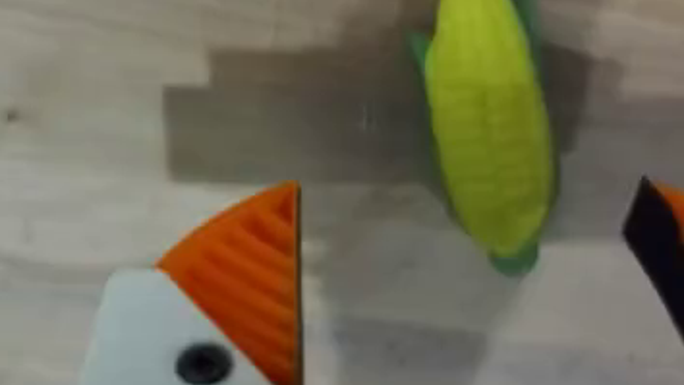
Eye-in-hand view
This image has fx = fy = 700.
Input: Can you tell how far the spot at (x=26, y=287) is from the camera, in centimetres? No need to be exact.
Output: Around 24 centimetres.
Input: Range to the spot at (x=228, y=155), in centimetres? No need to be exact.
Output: About 22 centimetres from the camera.
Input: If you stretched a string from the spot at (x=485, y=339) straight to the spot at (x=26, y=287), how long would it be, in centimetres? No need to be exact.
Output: 17 centimetres
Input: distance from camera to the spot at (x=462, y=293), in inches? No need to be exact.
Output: Somewhere near 10 inches.
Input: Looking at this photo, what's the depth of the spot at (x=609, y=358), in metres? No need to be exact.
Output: Roughly 0.27 metres from the viewpoint.
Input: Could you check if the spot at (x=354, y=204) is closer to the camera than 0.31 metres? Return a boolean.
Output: true
